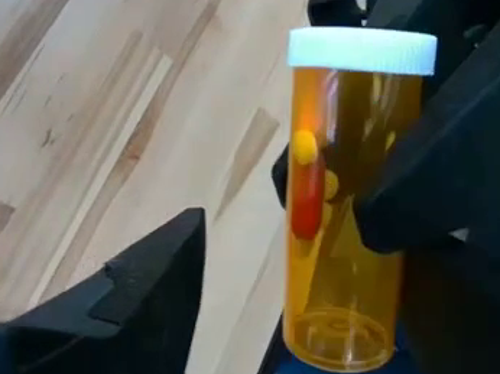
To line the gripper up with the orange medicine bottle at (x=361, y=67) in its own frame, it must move 4.1 centimetres up.
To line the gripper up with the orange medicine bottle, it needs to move 0.8 centimetres to the right.
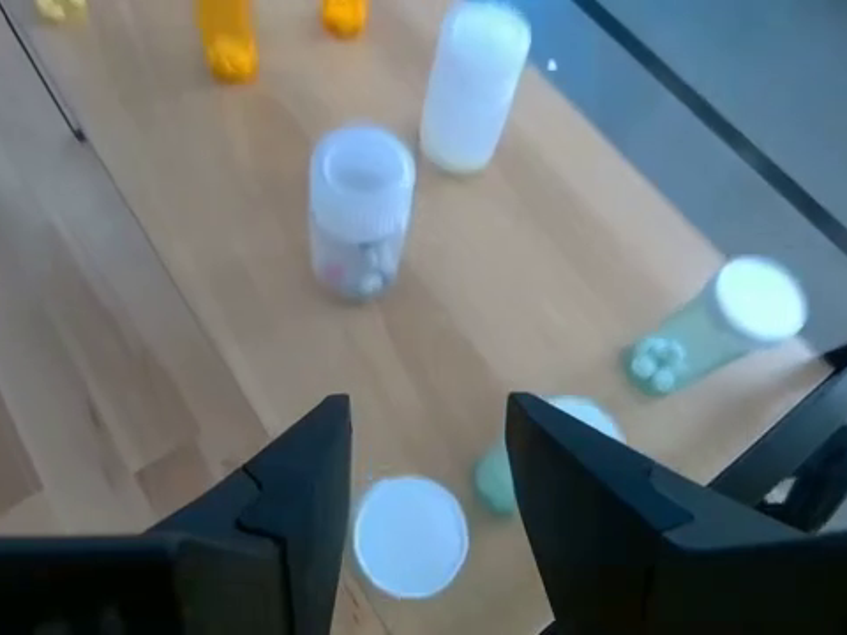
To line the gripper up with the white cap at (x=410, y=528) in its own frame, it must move 3.4 centimetres down.
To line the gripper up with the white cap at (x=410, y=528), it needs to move 0.5 centimetres to the left.
